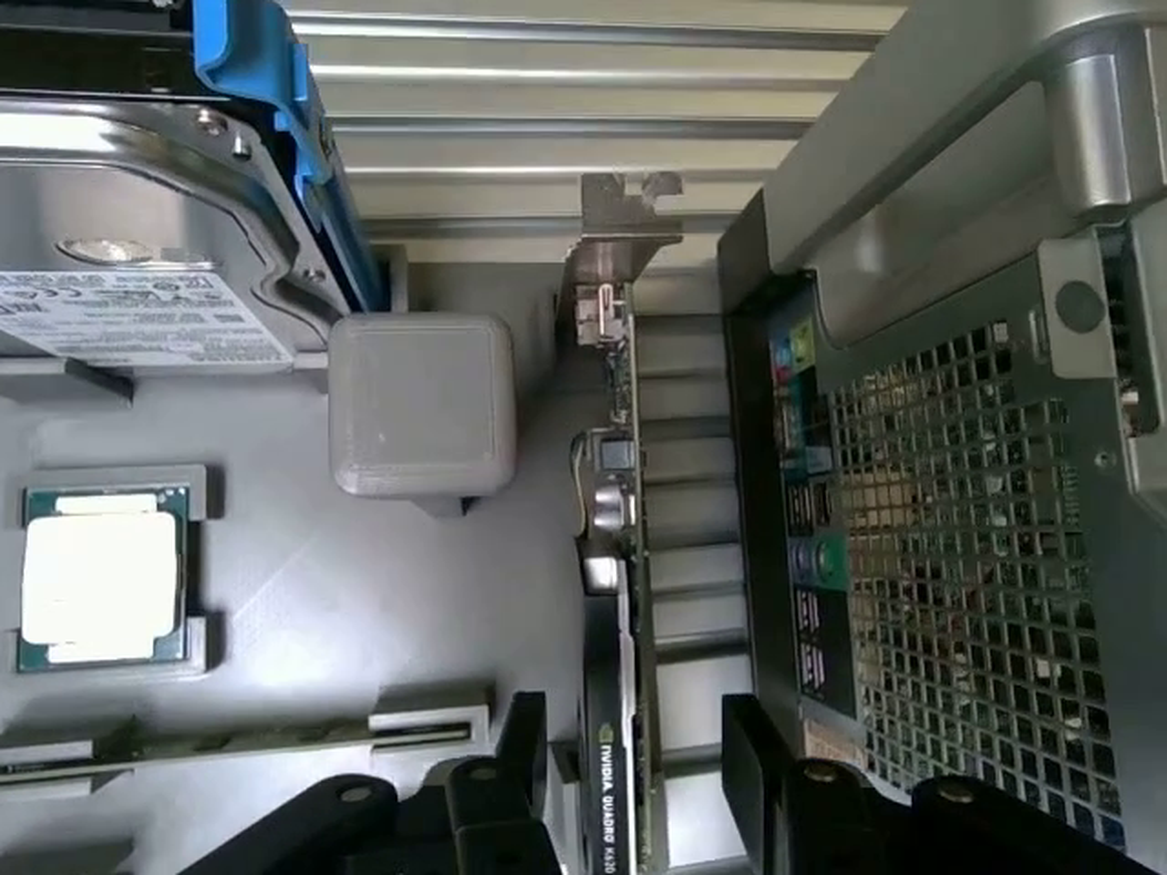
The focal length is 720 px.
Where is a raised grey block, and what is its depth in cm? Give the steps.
Location: (422, 405)
Opposite edges: (329, 409), (515, 409)
Apparent span = 515 − 329 = 186 px
Actual span ≈ 2.9 cm
Distance from the camera = focal length × actual span ÷ apparent span = 720 × 2.9 ÷ 186 = 11.2 cm
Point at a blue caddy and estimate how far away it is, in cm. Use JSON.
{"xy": [237, 50], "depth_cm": 9.9}
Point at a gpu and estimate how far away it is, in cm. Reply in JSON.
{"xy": [611, 600], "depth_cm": 16.9}
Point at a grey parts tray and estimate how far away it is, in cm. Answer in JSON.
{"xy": [363, 620], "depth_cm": 23.7}
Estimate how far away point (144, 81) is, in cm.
10.0
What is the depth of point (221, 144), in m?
0.110
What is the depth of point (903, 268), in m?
0.182
